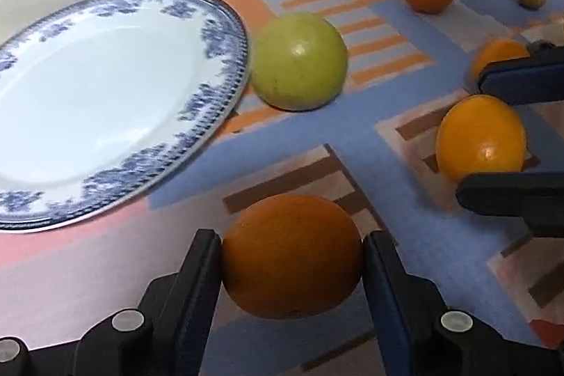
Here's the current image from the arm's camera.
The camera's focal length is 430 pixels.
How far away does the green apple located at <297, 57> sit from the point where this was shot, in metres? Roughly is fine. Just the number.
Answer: 0.19
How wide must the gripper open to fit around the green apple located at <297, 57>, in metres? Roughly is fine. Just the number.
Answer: 0.05
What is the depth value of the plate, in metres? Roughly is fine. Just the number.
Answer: 0.24
